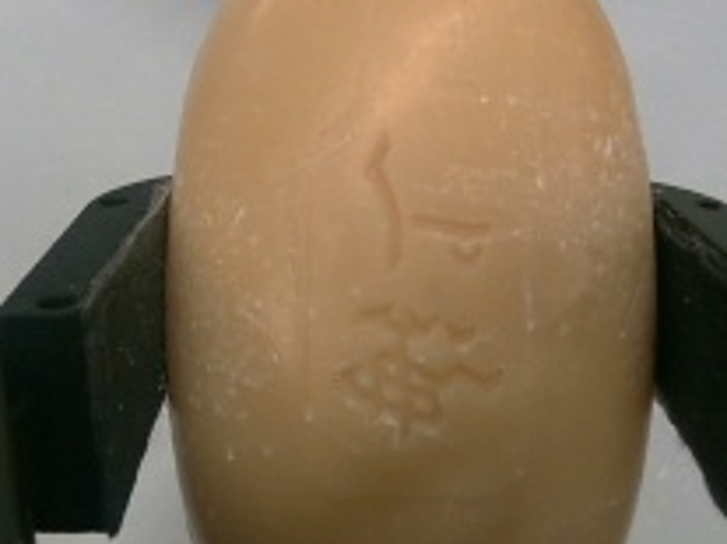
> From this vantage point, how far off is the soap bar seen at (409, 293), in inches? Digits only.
3.1
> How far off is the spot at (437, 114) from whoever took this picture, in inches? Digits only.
3.2
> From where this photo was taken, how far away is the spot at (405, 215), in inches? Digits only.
3.1
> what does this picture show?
a smooth, orange-tan oval object with engraved markings sits between two dark gripper fingers against a pale grey background.
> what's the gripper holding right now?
a tan oval bar, looks like soap
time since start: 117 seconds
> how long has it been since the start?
it's been 117 seconds since the start.
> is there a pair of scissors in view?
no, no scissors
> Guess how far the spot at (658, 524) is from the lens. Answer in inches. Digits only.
7.7
